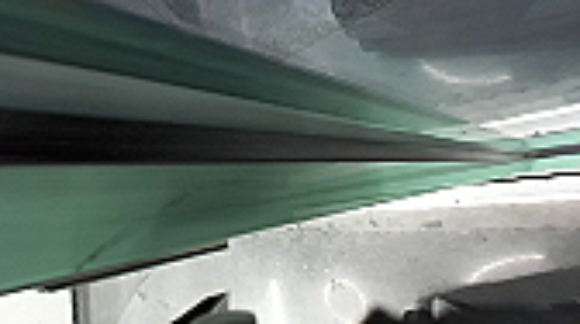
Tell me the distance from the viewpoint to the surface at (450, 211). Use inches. Its depth is about 35in.
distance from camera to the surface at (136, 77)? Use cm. Looks like 11cm.
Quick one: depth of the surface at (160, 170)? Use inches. Somewhere near 5in.
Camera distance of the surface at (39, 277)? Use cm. 10cm, roughly.
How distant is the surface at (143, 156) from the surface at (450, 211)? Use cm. About 93cm apart.
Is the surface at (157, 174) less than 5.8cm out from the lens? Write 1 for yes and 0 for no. 0
